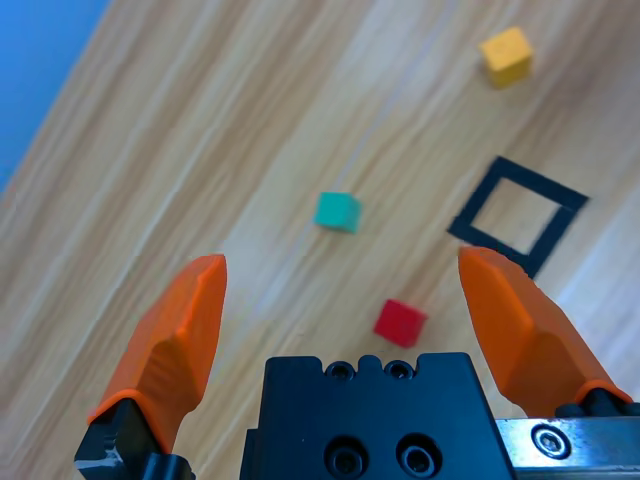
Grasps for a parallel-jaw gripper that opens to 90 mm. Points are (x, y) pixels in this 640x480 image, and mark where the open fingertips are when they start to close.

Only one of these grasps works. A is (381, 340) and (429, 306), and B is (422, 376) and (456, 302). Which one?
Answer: A

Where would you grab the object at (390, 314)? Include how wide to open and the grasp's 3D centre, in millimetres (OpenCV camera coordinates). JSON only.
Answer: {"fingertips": [[390, 345], [419, 300]], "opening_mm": 59, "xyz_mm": [95, 89, 435]}

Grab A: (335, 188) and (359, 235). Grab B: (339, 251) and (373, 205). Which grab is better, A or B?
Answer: A

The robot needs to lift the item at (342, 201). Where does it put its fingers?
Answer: [[340, 245], [348, 186]]

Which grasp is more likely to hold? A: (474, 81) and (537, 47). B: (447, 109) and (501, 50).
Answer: A

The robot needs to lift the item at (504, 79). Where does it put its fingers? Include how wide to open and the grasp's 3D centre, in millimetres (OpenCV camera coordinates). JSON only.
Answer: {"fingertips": [[478, 95], [537, 35]], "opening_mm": 87, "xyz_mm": [213, -200, 440]}

